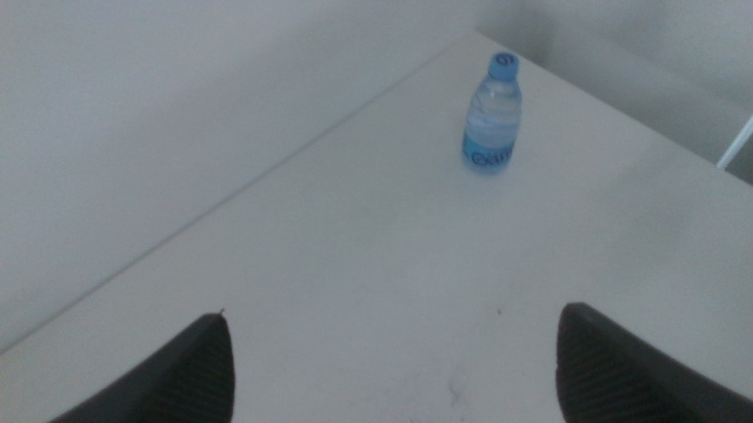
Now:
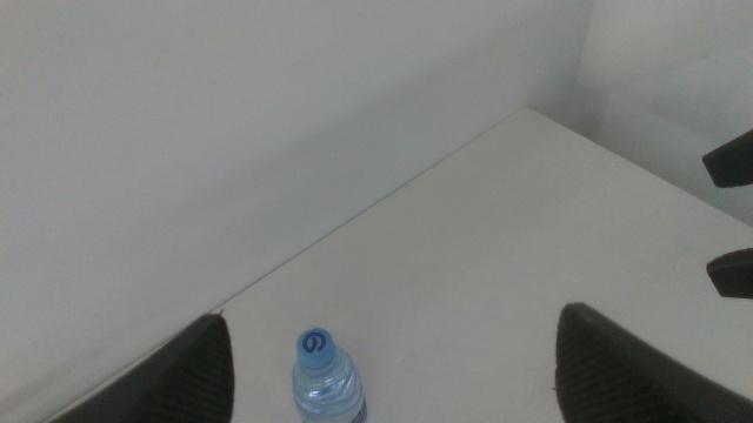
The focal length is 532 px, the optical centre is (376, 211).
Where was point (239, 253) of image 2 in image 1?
[179, 188]
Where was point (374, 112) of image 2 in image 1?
[316, 34]
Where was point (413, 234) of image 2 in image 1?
[362, 165]
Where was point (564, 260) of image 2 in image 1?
[511, 185]
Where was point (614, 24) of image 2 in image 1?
out of view
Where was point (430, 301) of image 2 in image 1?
[380, 231]
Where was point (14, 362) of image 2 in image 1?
out of view
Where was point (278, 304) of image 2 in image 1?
[224, 241]
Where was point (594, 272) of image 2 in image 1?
[540, 196]
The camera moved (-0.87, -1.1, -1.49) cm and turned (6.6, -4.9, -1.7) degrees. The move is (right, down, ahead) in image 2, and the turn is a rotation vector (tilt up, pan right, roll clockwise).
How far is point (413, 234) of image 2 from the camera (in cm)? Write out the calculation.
Match in image 1: (362, 165)
Lens distortion: small
Corrected for the turn = (362, 165) rotated by (-6.6, 4.9, 1.7) degrees = (408, 227)
Parallax in y = 227 - 234 = -7 px, too small to triangulate
Depth by eye ≈ 75.5 cm
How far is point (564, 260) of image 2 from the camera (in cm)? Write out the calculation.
Match in image 1: (511, 185)
Lens distortion: small
Corrected for the turn = (511, 185) rotated by (-6.6, 4.9, 1.7) degrees = (561, 251)
Parallax in y = 251 - 260 = -9 px, too small to triangulate
Depth by eye ≈ 68.3 cm
